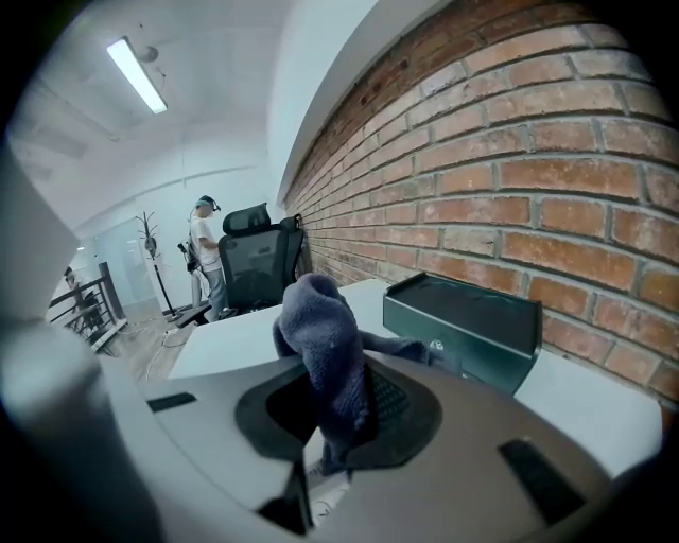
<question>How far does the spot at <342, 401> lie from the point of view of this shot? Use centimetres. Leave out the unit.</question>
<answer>7.2</answer>
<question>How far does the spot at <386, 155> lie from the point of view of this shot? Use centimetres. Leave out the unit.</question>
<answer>39.1</answer>
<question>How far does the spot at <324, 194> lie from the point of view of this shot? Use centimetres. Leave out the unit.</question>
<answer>87.1</answer>
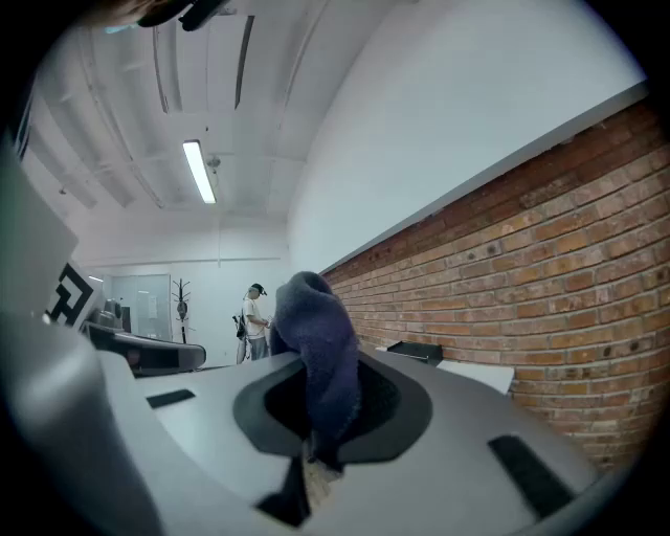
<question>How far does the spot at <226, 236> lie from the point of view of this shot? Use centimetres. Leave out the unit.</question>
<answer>299.7</answer>
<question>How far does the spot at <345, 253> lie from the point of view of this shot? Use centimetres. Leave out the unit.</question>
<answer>116.0</answer>
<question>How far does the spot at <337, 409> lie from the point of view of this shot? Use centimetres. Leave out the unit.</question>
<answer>7.4</answer>
